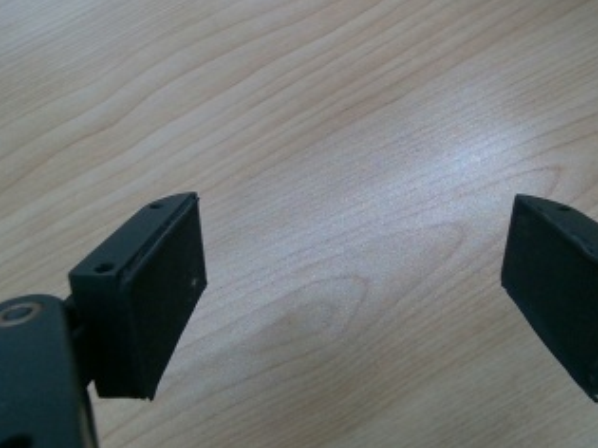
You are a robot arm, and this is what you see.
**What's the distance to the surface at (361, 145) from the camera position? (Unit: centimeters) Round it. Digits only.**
16

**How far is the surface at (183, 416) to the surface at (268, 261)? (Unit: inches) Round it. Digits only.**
2

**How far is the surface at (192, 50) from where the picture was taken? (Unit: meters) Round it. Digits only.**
0.19

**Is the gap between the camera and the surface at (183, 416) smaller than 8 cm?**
no

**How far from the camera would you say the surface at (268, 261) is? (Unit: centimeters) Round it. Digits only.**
15

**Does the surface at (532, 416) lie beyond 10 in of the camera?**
no

